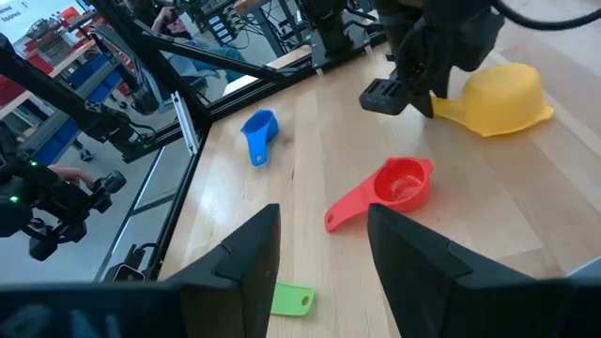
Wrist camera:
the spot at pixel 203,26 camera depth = 79 inches
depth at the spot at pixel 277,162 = 20 inches
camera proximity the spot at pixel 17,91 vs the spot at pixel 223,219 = the spot at pixel 223,219
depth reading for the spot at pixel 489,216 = 11 inches
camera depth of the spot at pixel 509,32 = 18 inches
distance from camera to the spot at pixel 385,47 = 24 inches
